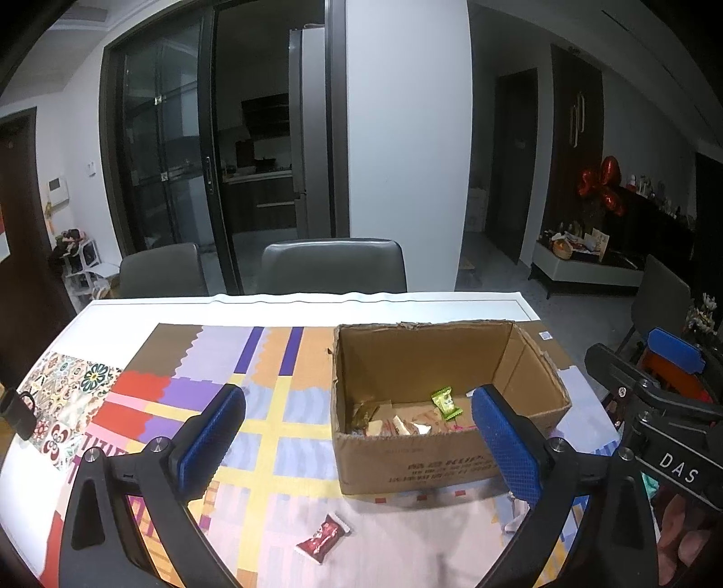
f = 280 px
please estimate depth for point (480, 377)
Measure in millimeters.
370 millimeters
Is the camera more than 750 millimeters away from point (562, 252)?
yes
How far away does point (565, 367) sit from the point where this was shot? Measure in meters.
0.433 meters
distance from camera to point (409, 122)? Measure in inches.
41.5 inches
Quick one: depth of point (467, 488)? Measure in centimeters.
27.7 centimeters
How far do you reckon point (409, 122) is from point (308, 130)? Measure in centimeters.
52.9 centimeters
